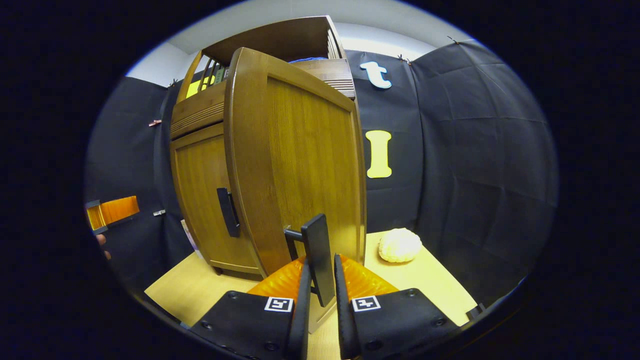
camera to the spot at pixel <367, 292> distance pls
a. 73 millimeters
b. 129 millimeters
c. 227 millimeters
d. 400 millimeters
a.
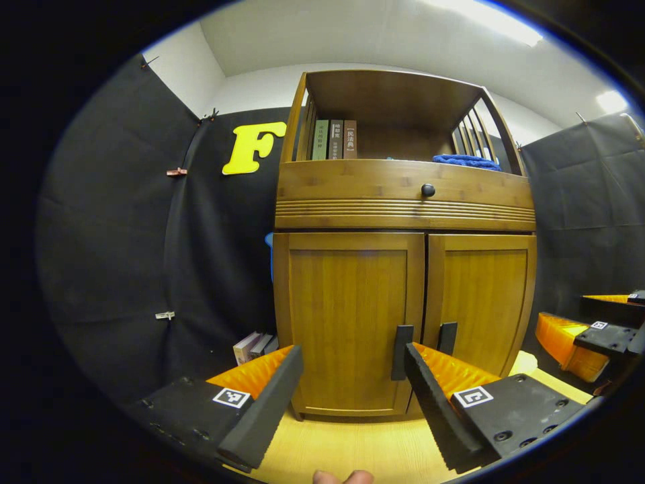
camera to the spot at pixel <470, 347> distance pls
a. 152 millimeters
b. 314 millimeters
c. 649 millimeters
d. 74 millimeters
b.
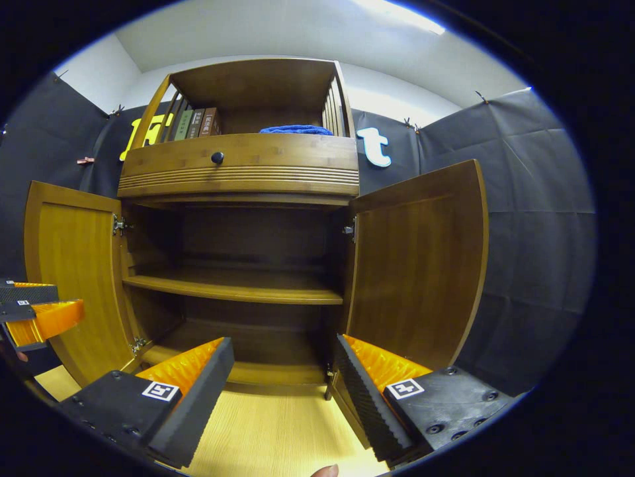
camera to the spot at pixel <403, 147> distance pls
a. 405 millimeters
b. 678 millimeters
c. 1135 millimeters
c.
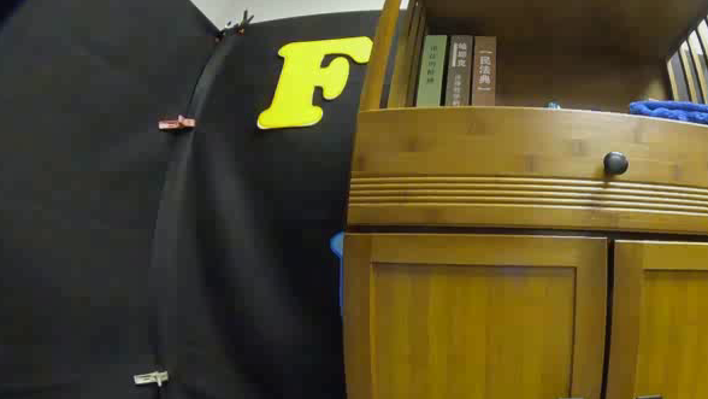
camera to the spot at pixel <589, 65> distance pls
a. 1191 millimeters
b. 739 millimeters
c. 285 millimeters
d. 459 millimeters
b.
